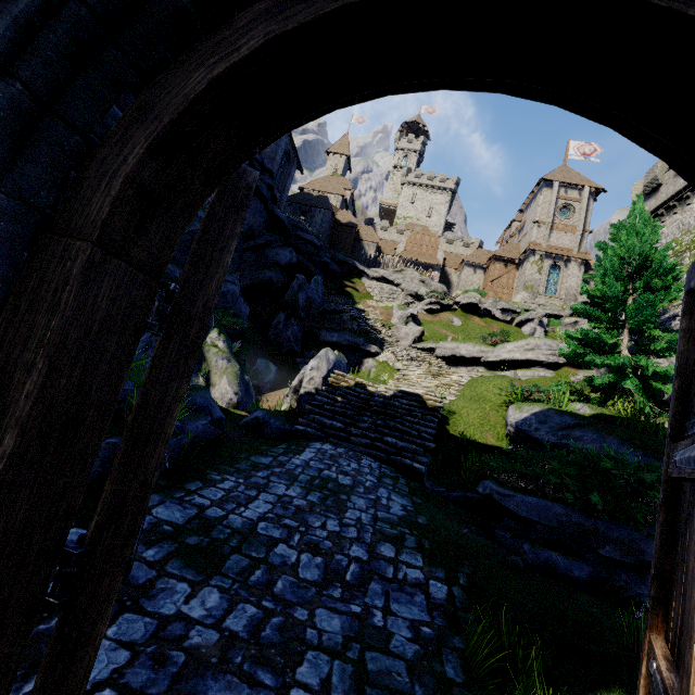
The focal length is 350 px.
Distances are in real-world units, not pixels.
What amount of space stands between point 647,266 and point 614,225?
10.7 meters

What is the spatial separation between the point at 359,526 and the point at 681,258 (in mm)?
27159

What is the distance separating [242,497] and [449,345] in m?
19.0

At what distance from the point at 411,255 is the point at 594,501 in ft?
145

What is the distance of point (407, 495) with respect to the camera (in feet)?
22.1

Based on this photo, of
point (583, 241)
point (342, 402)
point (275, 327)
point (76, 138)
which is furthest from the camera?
point (583, 241)

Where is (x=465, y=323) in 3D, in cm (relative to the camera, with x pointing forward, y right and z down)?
(2948, 1000, -207)

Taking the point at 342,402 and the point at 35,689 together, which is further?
the point at 342,402

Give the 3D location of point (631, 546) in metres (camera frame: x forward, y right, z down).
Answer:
(4.94, 4.04, 2.83)

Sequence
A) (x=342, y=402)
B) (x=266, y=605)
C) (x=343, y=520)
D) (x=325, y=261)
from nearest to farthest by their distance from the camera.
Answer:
(x=266, y=605) < (x=343, y=520) < (x=342, y=402) < (x=325, y=261)

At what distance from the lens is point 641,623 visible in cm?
357

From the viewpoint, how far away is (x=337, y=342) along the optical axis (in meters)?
22.6

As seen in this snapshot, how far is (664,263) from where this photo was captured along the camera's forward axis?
1168 centimetres

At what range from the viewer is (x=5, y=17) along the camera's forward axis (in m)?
1.03

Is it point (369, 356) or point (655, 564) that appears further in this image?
point (369, 356)

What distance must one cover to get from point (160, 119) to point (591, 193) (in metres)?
51.7

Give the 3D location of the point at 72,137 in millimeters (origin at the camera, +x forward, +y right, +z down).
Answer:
(1229, -973, -743)

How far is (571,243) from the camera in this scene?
3941 centimetres

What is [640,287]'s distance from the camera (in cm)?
1234

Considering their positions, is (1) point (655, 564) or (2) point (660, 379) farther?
(2) point (660, 379)

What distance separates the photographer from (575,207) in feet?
131

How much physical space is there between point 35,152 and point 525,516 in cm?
727

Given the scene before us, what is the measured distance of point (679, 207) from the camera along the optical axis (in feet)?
73.7
